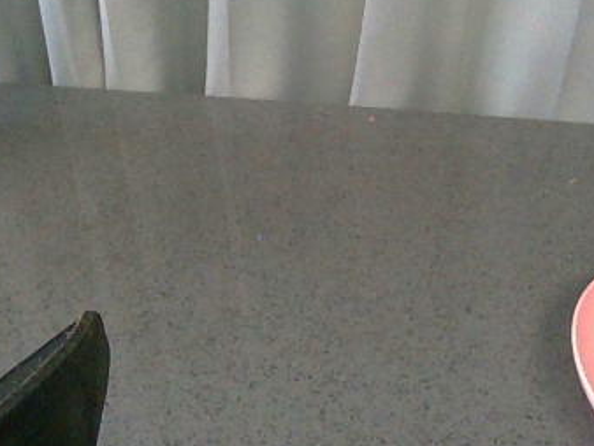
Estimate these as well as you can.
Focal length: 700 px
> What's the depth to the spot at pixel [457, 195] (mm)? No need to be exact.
approx. 584mm
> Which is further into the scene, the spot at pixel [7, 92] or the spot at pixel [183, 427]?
the spot at pixel [7, 92]
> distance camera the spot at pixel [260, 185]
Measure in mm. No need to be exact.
approx. 603mm
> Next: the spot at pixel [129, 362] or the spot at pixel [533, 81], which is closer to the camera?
the spot at pixel [129, 362]
